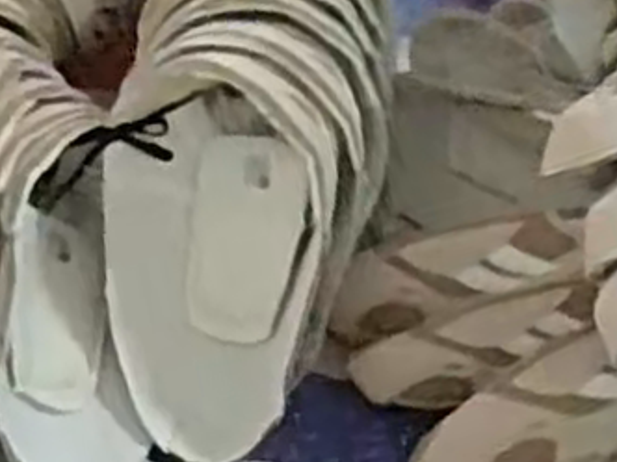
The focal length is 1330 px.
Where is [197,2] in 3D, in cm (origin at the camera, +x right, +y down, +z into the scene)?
(-7.2, -14.8, 85.1)

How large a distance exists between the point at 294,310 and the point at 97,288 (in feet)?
0.435

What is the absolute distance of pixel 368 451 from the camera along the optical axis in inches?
33.58

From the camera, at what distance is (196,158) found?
0.856 m

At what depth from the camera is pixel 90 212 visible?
86.5cm

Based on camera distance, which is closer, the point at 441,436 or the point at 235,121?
the point at 441,436

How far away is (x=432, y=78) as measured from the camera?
3.054 feet

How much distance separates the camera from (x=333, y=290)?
835mm

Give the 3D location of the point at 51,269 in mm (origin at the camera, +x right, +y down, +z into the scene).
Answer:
(-165, 25, 850)

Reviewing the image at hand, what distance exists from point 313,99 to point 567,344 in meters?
0.211

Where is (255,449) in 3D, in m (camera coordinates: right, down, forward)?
(-0.033, 0.136, 0.833)

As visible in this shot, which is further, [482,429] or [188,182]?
[188,182]

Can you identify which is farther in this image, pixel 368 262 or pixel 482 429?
pixel 368 262

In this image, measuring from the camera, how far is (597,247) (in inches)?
26.72

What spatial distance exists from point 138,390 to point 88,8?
309 millimetres

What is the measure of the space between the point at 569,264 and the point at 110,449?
0.302 metres

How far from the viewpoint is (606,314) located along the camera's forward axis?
676 millimetres

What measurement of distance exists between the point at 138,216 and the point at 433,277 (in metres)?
0.193

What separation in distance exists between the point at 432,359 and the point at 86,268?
23.1cm

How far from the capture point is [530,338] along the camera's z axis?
2.626 ft

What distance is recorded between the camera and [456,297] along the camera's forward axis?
83.3 cm
